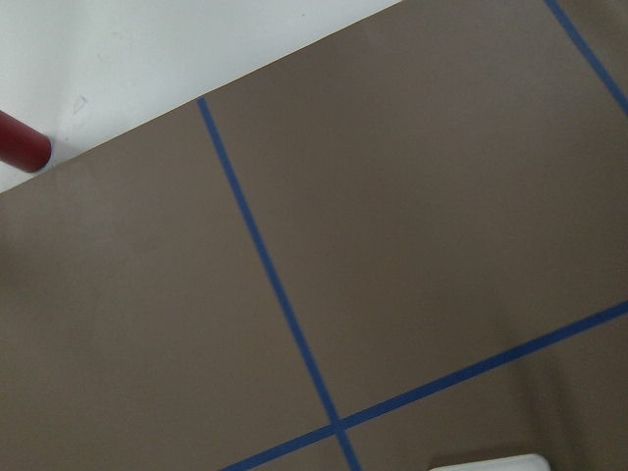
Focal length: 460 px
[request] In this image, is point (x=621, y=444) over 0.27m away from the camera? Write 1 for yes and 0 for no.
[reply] 1
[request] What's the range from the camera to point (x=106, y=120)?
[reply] Around 69.1cm.
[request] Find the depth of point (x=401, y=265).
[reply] Approximately 46.2cm.
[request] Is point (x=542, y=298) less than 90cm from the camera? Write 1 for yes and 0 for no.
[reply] 1
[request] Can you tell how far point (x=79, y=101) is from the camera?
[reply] Its depth is about 71.3cm.
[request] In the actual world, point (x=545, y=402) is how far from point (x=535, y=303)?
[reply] They're about 8.9cm apart.
